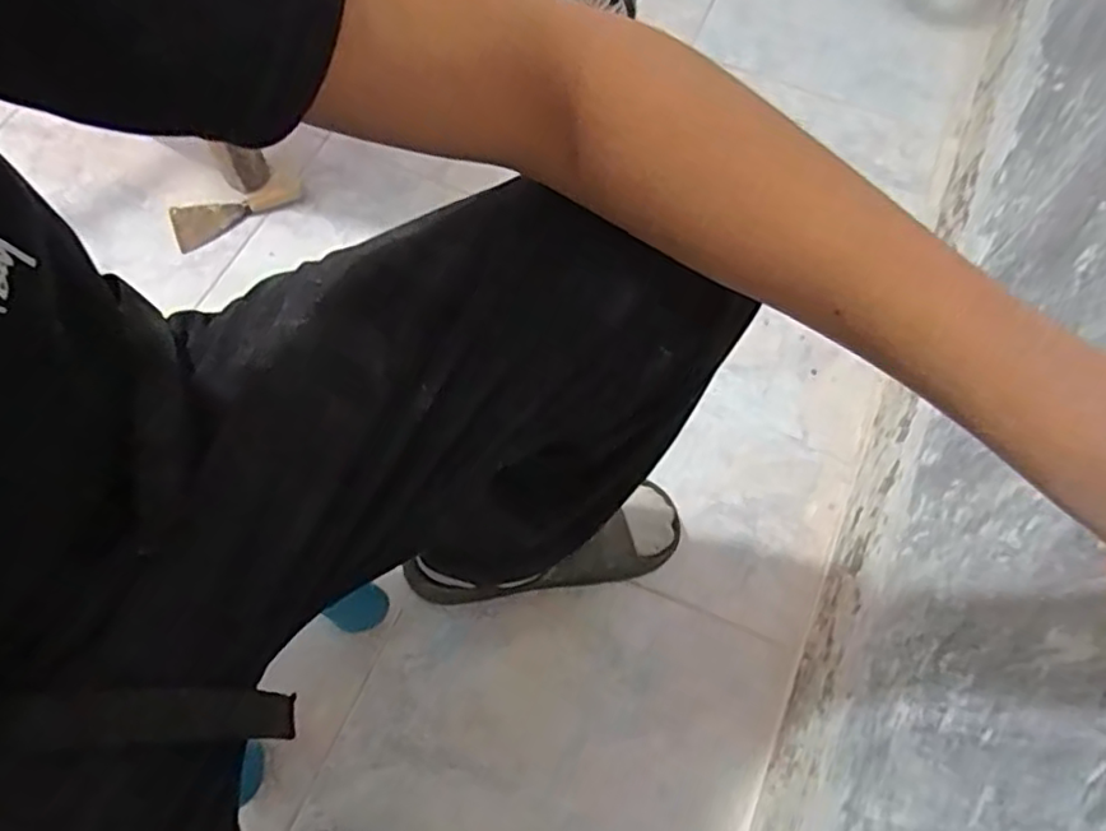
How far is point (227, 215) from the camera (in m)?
0.929
